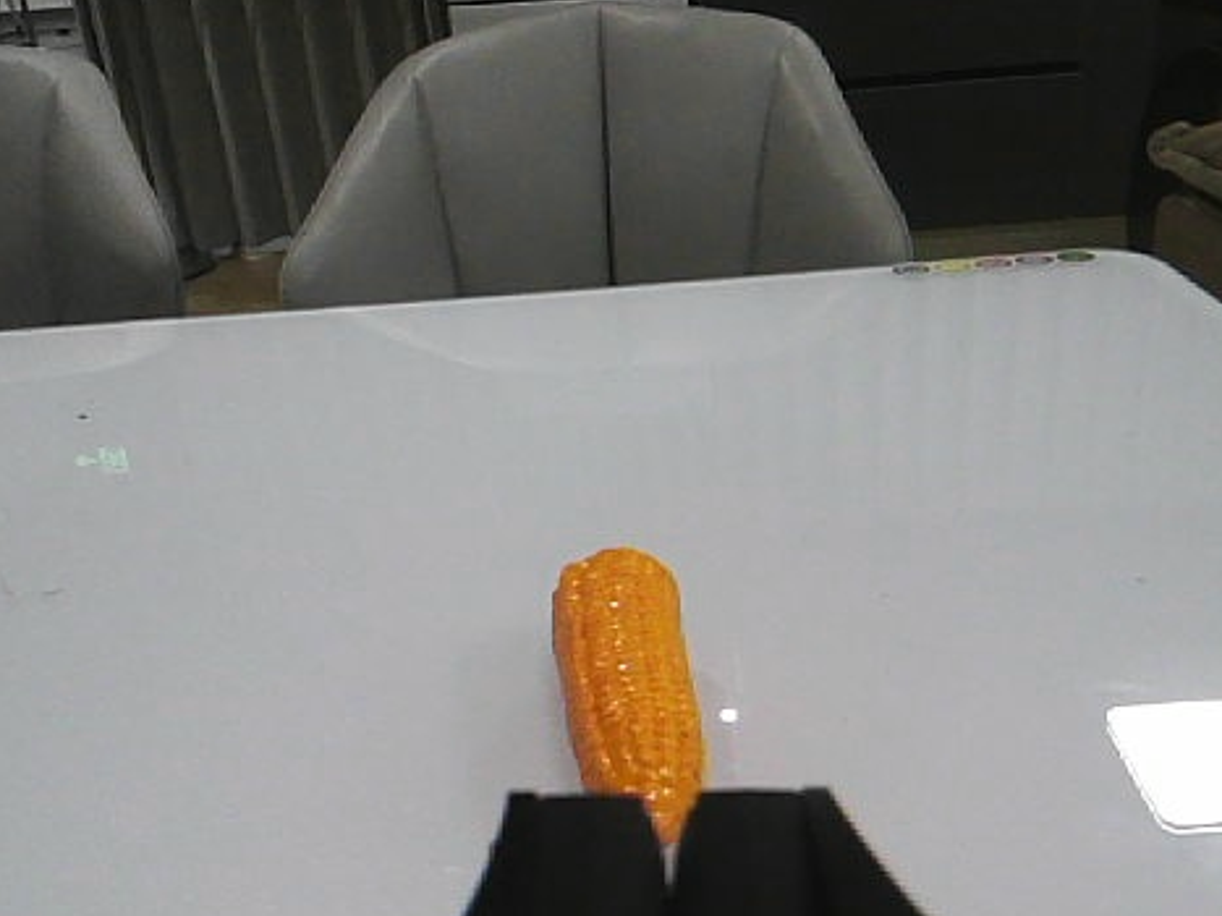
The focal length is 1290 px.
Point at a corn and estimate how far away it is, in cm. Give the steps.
Position in the image: (621, 655)
Opposite edges: (565, 708), (691, 686)
Size in pixels = √((691 - 565)² + (708 - 686)²) = 128 px
Real size ≈ 4.0 cm
Distance from the camera = focal length · real size / size in pixels = 1290 · 4.0 / 128 = 40.3 cm
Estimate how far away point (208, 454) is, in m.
0.672
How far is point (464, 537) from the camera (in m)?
0.569
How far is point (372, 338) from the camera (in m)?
0.831
